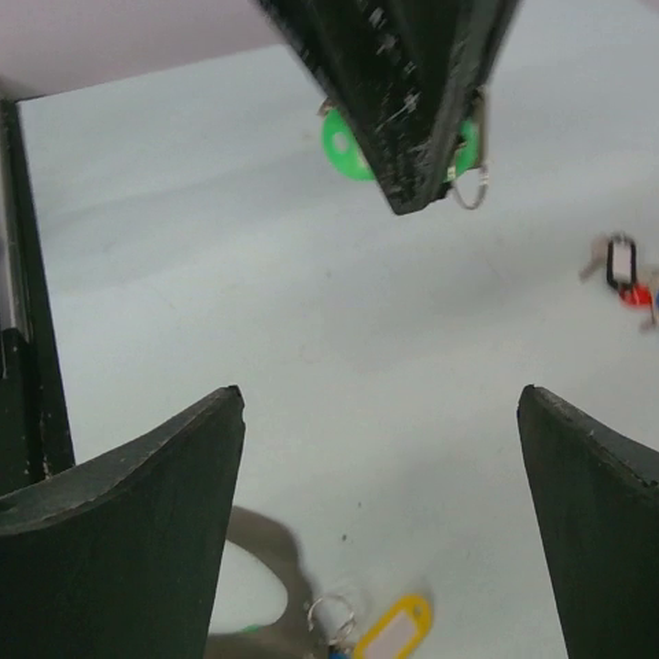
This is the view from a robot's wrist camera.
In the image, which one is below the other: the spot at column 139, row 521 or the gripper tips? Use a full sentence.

In the image, the spot at column 139, row 521 is below the gripper tips.

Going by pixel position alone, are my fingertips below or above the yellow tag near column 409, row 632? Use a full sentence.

In the picture, the fingertips are above the yellow tag near column 409, row 632.

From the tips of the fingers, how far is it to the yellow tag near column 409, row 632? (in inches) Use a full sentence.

The yellow tag near column 409, row 632 lies roughly 7.9 inches from the fingertips.

